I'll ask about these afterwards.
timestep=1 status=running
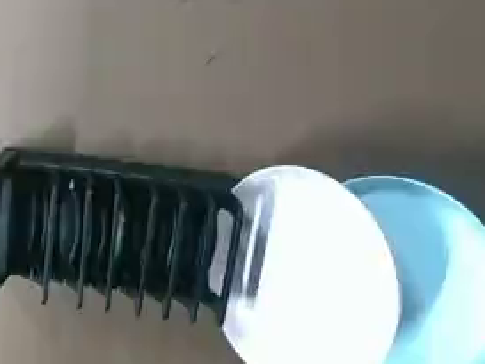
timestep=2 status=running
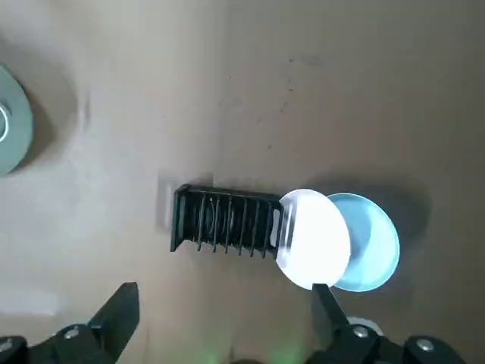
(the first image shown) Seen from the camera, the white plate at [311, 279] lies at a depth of 58.9 centimeters.
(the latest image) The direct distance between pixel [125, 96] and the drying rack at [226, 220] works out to 32.2 centimeters.
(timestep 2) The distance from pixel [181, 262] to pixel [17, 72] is 51.0 centimeters.
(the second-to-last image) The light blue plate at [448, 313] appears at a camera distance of 58.3 centimeters.
